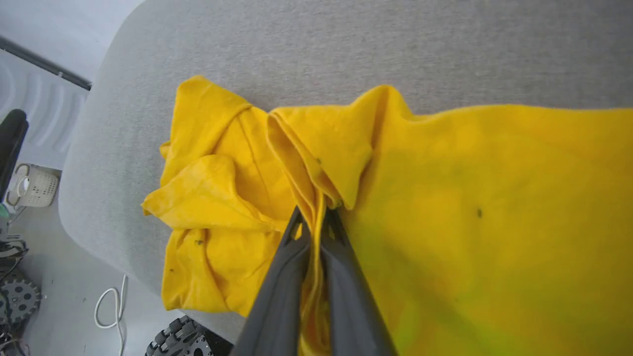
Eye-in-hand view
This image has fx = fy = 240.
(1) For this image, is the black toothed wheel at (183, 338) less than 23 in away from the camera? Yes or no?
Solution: yes
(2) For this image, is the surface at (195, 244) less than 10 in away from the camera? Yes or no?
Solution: yes
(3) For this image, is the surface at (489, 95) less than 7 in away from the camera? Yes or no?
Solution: yes
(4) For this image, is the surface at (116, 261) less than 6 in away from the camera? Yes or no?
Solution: no
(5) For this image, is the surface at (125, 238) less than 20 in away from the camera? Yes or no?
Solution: yes
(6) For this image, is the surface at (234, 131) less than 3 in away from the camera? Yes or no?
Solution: no
